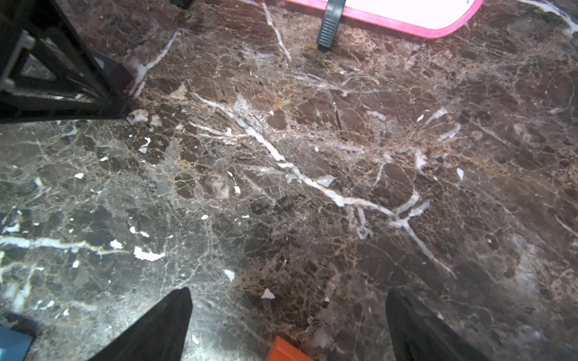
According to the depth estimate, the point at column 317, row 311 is 130mm from the camera.
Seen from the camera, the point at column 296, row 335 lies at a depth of 127mm.
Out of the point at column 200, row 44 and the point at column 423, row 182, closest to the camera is the point at column 423, row 182.
